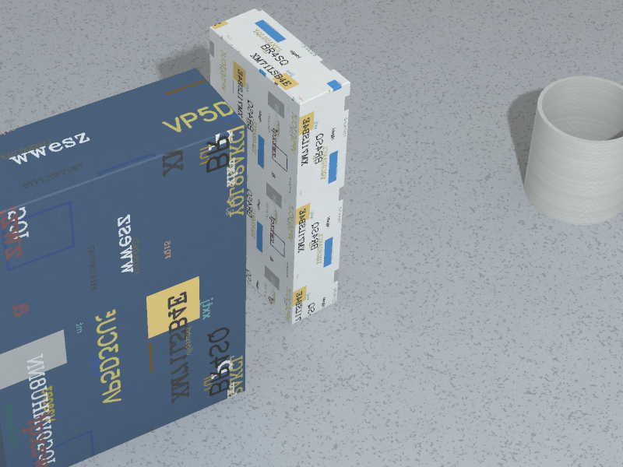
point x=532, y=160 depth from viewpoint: 117.5 centimeters
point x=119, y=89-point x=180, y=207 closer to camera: Point x=180, y=207
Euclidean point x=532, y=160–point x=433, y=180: 7.7 centimeters
